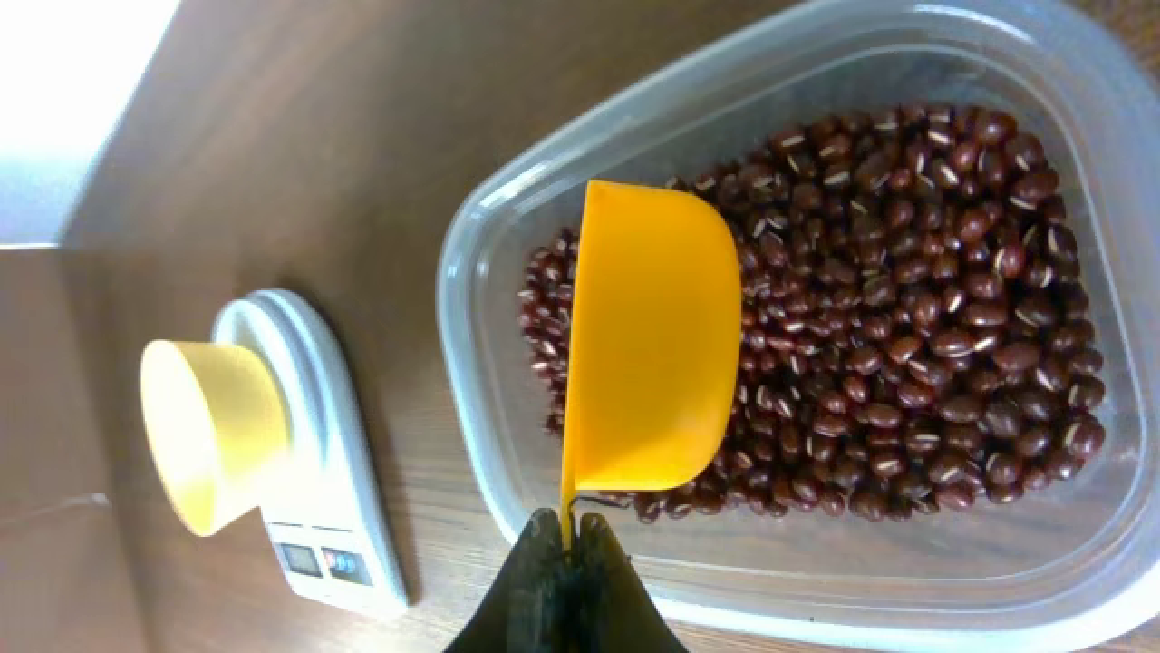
Question: Tell me how far it is between the scoop at pixel <655, 347> and the scale at pixel <323, 519>.
Answer: 13.9 in

Question: The scoop at pixel <655, 347>, length end to end?
Answer: 2.2 in

Question: Tell me: the scoop at pixel <655, 347> or the scale at pixel <323, 519>, which is nearer the camera?
Answer: the scoop

